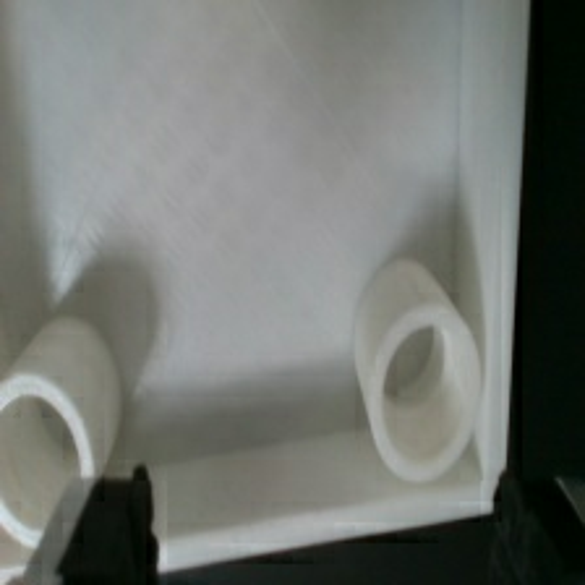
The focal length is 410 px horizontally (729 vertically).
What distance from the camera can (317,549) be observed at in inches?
6.52

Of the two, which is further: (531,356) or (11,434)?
(531,356)

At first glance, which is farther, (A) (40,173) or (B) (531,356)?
(B) (531,356)

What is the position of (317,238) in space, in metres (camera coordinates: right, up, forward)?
(0.007, 0.009, 0.139)

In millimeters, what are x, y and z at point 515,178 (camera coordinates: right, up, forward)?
(61, 17, 116)

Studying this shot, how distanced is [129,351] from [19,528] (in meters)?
0.042

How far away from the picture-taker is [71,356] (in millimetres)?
127

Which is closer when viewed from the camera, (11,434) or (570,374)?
(11,434)

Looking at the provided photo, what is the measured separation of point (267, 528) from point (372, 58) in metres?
0.090

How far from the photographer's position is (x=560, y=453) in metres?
0.162

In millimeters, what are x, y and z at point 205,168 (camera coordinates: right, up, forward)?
(-30, 22, 133)

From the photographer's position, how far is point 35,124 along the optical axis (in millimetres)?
127

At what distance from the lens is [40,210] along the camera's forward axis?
0.434 ft

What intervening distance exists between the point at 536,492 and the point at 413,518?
6.0cm

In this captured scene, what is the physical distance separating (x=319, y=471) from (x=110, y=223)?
8.3 centimetres

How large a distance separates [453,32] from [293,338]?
75mm

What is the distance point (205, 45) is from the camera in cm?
12.6

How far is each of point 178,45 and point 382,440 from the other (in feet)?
0.299

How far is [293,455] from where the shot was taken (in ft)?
0.484

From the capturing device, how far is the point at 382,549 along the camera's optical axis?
16.9 cm

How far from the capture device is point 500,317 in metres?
0.122
